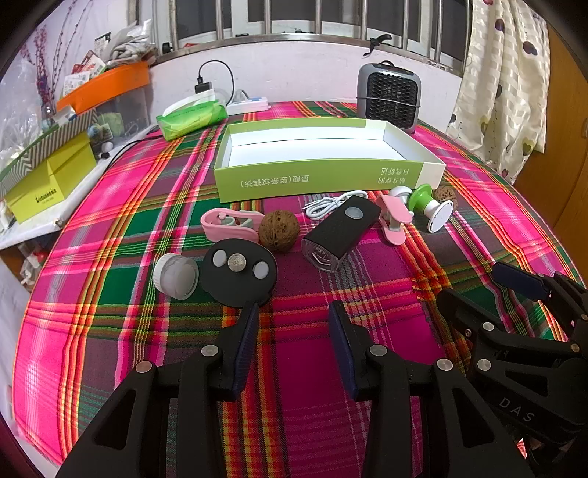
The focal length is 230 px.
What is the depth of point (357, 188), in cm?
20.6
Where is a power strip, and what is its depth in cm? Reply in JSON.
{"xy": [248, 104], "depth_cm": 43.9}
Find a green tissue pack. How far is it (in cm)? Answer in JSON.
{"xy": [191, 117], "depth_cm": 34.8}
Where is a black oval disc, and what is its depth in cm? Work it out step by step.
Position in the image: (239, 274)
Endpoints: (238, 239), (238, 307)
Apparent size = 307 - 239 = 68 px
Physical size ≈ 4.0 cm
Depth = focal length · physical size / apparent size = 230 · 4.0 / 68 = 13.5 cm
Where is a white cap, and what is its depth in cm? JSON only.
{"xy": [175, 276], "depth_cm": 12.1}
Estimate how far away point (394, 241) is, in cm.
15.5
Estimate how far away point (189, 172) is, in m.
0.249
